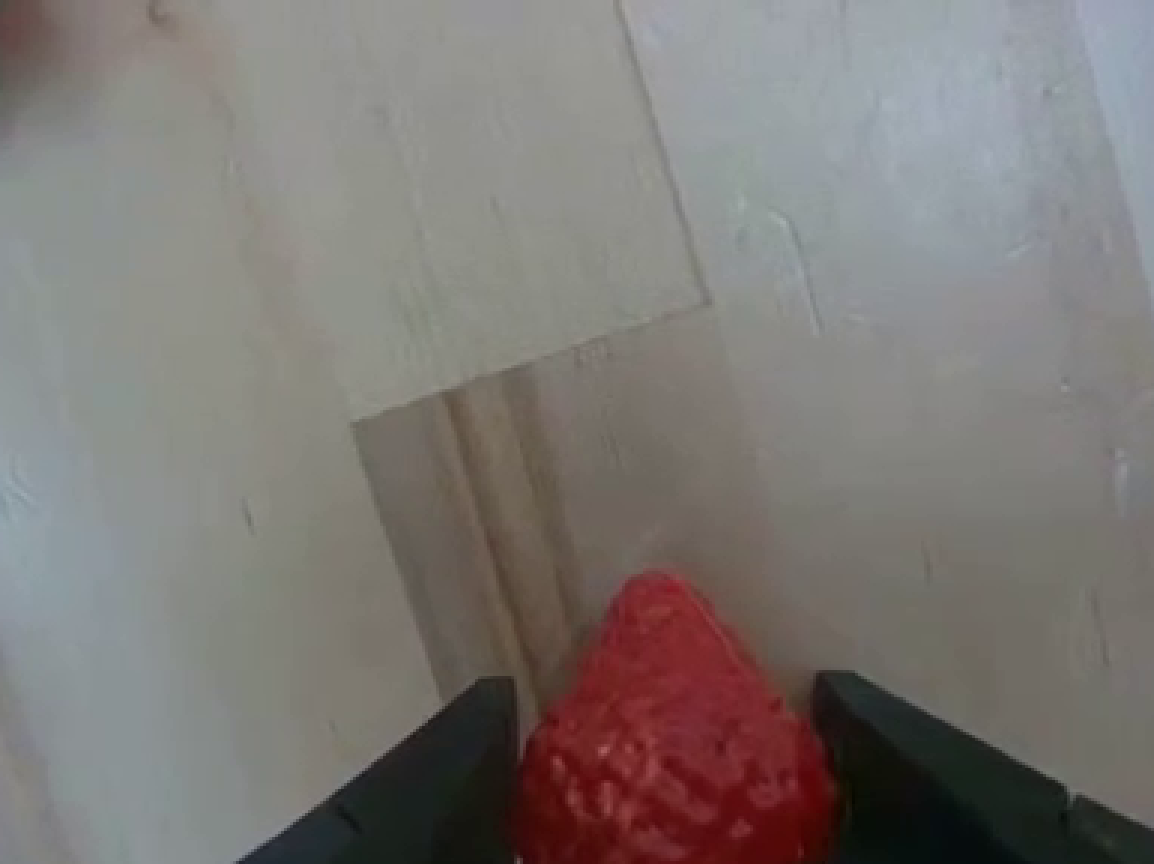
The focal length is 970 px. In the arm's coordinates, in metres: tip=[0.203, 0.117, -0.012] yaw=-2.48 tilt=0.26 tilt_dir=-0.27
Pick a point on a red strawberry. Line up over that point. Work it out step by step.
Red strawberry: at (668, 757)
Going straight down, the gripper lands at: (669, 709)
Gap right in the image ~ 0.001 m
Gap up in the image ~ 0.001 m
Image right, in the arm's axes = (cos(yaw), sin(yaw)) = (cos(-2.48), sin(-2.48)) = (-0.789, -0.614)
Image up, in the arm's axes = (-sin(yaw), cos(yaw)) = (0.614, -0.789)
Move = gap right * image right + gap up * image up = 0.001 * (-0.789, -0.614) + 0.001 * (0.614, -0.789) = (0.000, -0.001) m
Goal = tip + move = (0.203, 0.117) + (0.000, -0.001) = (0.203, 0.116) m
Length of the move = sqrt(0.000**2 + (-0.001)**2) = 0.001 m
Lined up to begin with (within 0.02 m)? 0.001 < 0.02, so yes
